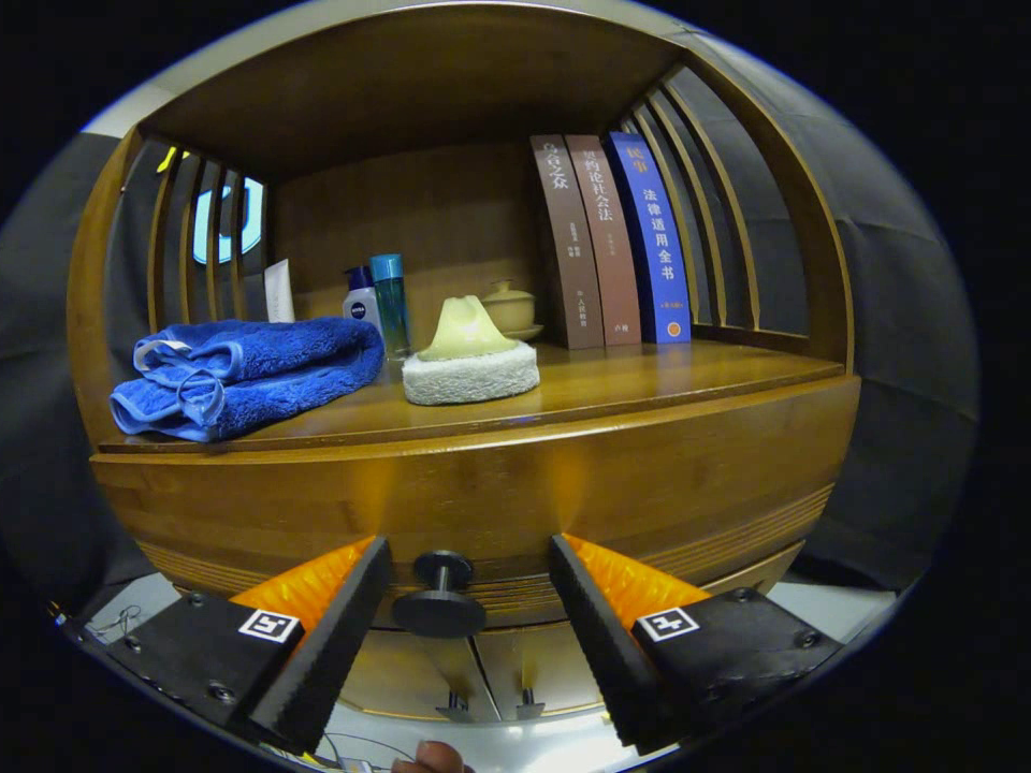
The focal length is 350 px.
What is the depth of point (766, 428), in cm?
12.6
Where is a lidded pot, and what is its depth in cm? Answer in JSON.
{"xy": [512, 308], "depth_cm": 36.9}
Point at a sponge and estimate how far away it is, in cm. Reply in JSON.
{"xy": [469, 367], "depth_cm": 17.1}
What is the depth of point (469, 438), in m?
0.134
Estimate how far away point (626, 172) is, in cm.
24.6
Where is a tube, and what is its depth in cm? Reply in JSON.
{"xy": [279, 292], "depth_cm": 37.0}
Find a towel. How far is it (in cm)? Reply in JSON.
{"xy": [247, 376], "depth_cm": 16.2}
